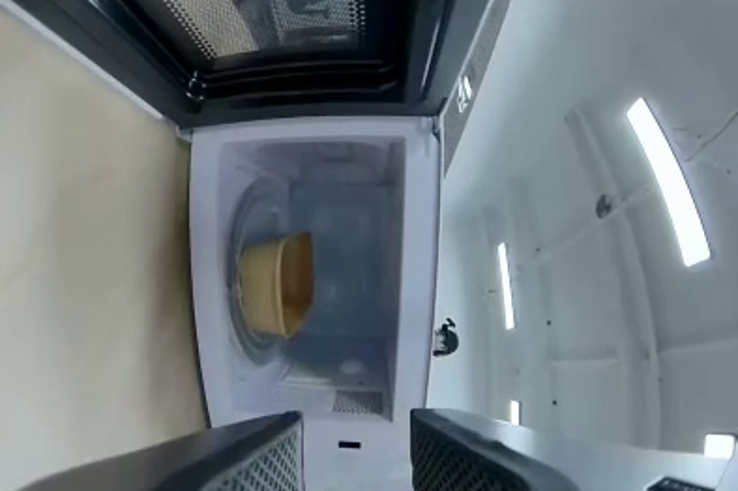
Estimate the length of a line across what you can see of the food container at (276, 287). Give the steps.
Real size ~ 10.2 cm
Edges: (275, 238), (275, 334)
Size in pixels = 334 - 238 = 96 px
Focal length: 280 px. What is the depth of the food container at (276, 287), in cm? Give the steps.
Distance = focal length * real size / size in pixels = 280 * 10.2 / 96 = 29.8 cm
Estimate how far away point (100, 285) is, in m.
0.163
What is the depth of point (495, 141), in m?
3.287
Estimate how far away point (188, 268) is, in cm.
27.1
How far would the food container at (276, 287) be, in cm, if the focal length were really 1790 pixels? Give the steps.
Distance = focal length * real size / size in pixels = 1790 * 10.2 / 96 = 190.2 cm
